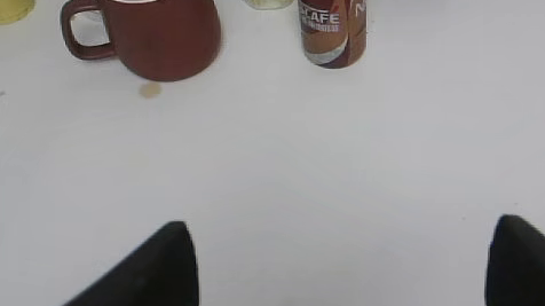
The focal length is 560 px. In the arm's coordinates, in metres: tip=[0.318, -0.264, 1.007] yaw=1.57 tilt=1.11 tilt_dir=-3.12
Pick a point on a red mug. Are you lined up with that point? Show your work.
Red mug: at (148, 9)
Going straight down, the gripper lands: below the image
Error right in the image ≈ -0.146 m
Error up in the image ≈ 0.286 m
Image right, in the arm's axes = (cos(yaw), sin(yaw)) = (cos(1.57), sin(1.57)) = (0.001, 1.000)
Image up, in the arm's axes = (-sin(yaw), cos(yaw)) = (-1.000, 0.001)
Move = error right · image right + error up · image up = -0.146 · (0.001, 1.000) + 0.286 · (-1.000, 0.001) = (-0.286, -0.146) m
Target = tip + move = (0.318, -0.264) + (-0.286, -0.146) = (0.032, -0.410) m
Length of the move = √((-0.286)² + (-0.146)²) = 0.321 m
Lined up (within 0.02 m)? 0.321 ≥ 0.02, so no
